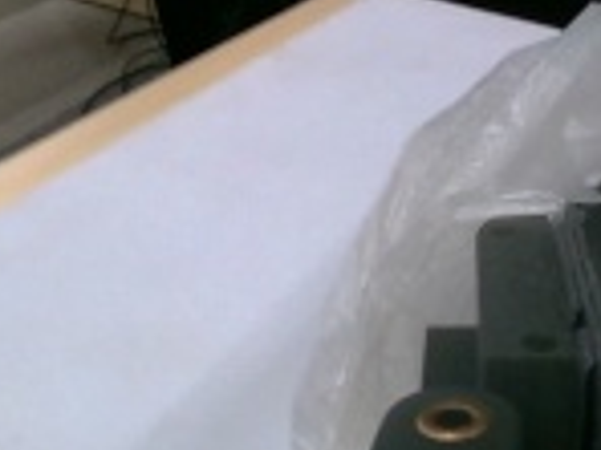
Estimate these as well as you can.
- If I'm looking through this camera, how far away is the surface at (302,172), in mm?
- about 491 millimeters
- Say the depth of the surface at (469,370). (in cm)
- about 8.6 centimeters
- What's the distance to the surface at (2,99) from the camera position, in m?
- about 1.863 meters
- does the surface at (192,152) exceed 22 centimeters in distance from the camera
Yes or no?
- yes
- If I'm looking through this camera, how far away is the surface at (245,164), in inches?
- about 19.8 inches
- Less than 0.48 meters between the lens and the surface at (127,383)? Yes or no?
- yes
